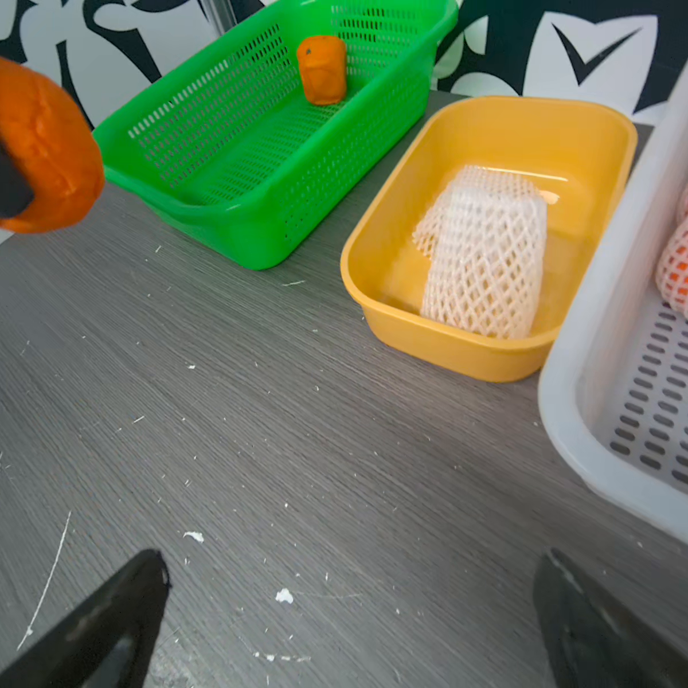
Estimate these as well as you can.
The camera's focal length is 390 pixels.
How far must the fingertips go to be at the yellow plastic tub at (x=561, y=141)? Give it in mm. 377 millimetres
